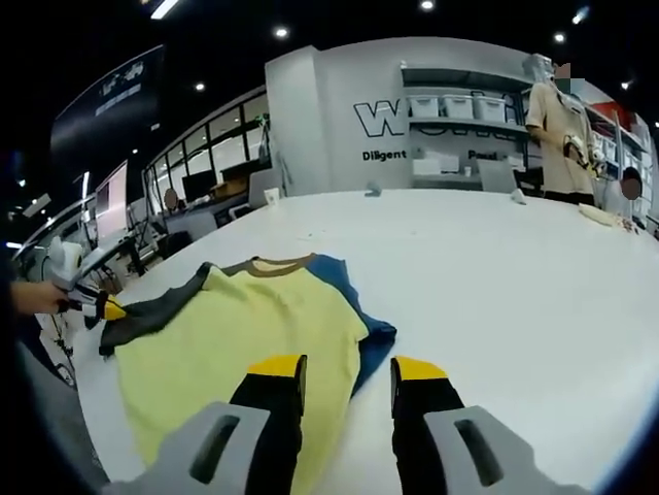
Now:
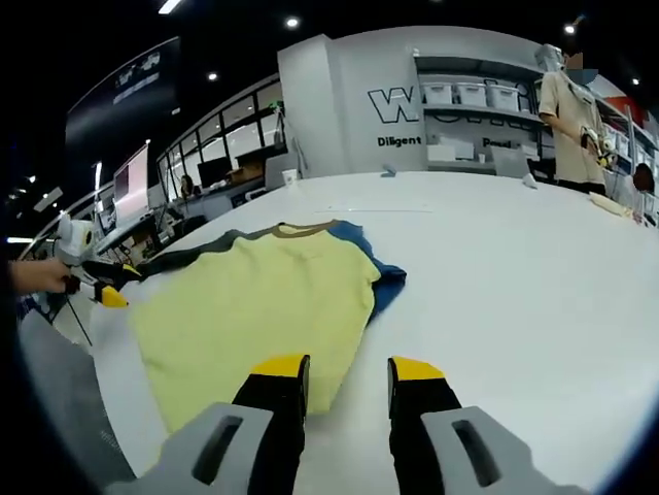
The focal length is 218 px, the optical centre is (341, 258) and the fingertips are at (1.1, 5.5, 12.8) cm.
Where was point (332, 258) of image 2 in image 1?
[313, 305]
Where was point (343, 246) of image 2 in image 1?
[324, 290]
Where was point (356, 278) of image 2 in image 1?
[341, 335]
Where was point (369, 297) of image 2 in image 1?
[354, 359]
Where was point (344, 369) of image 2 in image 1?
[332, 436]
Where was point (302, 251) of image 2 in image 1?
[279, 294]
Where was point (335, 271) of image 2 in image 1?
[314, 324]
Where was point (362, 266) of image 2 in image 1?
[347, 319]
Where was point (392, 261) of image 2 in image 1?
[380, 310]
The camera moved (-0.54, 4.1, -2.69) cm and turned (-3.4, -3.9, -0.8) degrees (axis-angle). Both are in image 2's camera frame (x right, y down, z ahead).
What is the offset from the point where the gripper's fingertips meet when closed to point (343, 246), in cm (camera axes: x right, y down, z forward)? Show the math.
Same point in image 1: (324, 290)
Lens distortion: small
Corrected for the turn = (324, 290) rotated by (3.4, 3.9, 0.8) degrees = (339, 277)
Parallax in y = 277 - 246 = 31 px
Pixels from centre = 277 - 258 = 19 px
Depth = (focal length * move down - pixels from centre * move ahead) / parallax = (218 * 4.1 - 19 * (-2.69)) / 31 = (893.8 - (-51.11)) / 31 = 944.91 / 31 = 30.5 cm
Right of the camera = (x - centre x) * depth / focal length = (343 - 341) * 30.5 / 218 = 0.3 cm
Down from the camera = (y - centre y) * depth / focal length = (246 - 258) * 30.5 / 218 = -1.7 cm
Offset = (right, down, depth) - fingertips = (0.3, -1.7, 30.5) - (1.1, 5.5, 12.8) = (-0.8, -7.2, 17.7) cm
If I closed now, would that point be between the fingertips? no
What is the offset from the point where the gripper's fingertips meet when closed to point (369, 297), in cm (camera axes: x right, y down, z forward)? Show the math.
Same point in image 1: (354, 359)
Lens distortion: too large to triangulate
Depth ≈ 20.1 cm
Right of the camera = (x - centre x) * depth / focal length = (369 - 341) * 20.1 / 218 = 2.6 cm
Down from the camera = (y - centre y) * depth / focal length = (297 - 258) * 20.1 / 218 = 3.6 cm
Offset = (right, down, depth) - fingertips = (2.6, 3.6, 20.1) - (1.1, 5.5, 12.8) = (1.5, -1.9, 7.3) cm
If I closed now, would that point be between the fingertips? no
